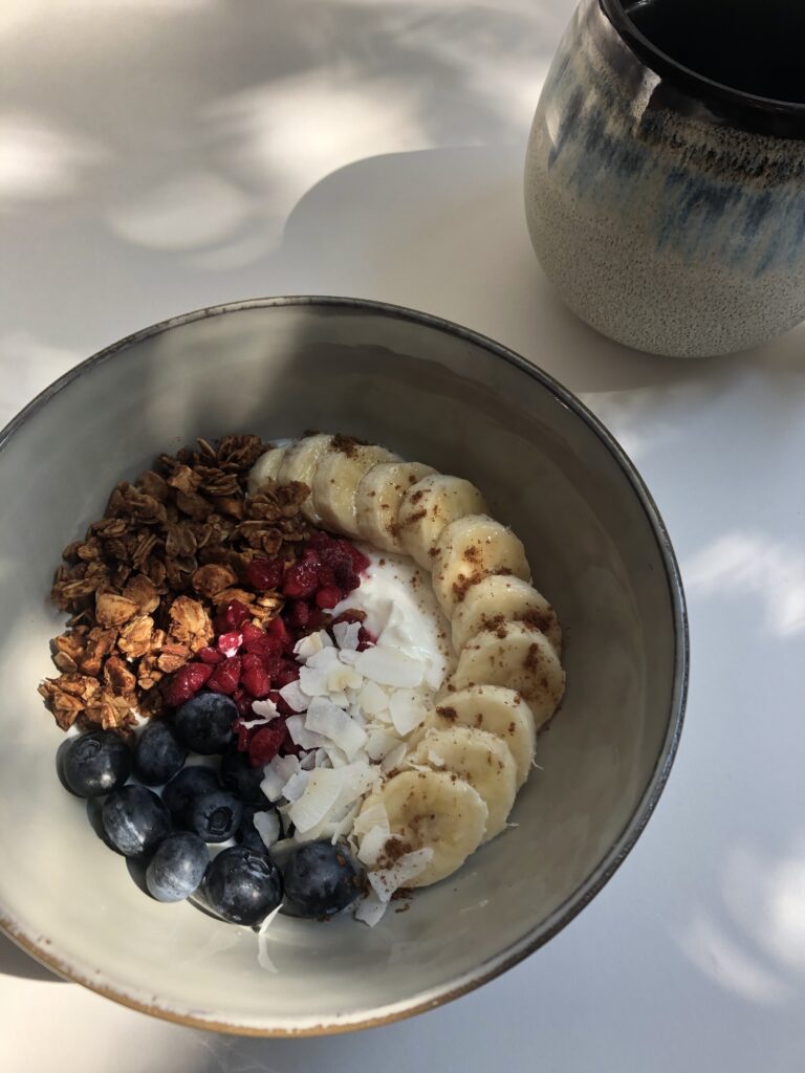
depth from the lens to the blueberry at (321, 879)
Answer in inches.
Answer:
approx. 14.1 inches
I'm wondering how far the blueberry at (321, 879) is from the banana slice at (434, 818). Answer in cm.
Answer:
approx. 3.1 centimeters
